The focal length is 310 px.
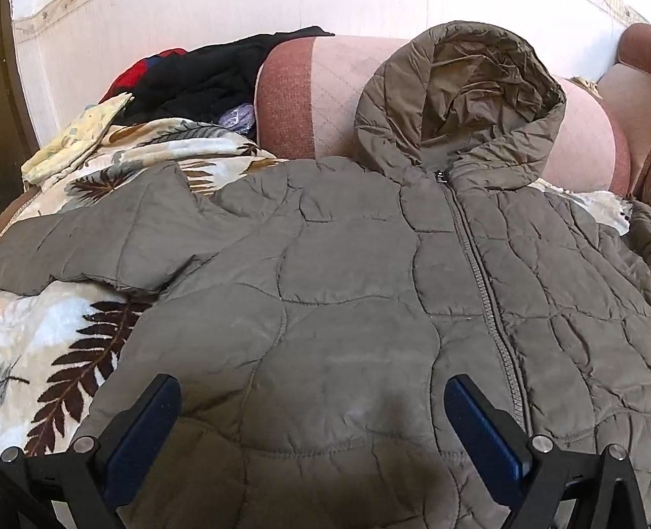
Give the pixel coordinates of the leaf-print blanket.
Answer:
[11, 351]

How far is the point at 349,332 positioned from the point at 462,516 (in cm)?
12.0

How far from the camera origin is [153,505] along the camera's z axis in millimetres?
96

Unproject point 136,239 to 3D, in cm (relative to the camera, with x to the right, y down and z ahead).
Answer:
(-14.2, -2.1, 20.4)

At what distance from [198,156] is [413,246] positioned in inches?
14.04

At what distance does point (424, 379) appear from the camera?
155 mm

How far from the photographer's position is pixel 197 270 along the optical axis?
0.212 meters

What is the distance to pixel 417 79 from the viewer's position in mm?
307

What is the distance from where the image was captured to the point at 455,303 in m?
0.201

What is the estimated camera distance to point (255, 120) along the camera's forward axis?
516 mm

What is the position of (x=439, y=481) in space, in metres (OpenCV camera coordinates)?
(0.055, 0.099, 0.112)

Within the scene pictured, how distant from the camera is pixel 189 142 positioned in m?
0.436

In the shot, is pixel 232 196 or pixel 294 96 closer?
pixel 232 196

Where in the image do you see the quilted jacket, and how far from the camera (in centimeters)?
(366, 312), 19.2 centimeters

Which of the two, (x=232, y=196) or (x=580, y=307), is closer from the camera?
(x=580, y=307)

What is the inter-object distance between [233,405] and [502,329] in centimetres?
17.4

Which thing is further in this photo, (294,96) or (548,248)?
(294,96)

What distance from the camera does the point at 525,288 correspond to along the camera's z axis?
8.43 inches

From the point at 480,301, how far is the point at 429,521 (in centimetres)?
15.1
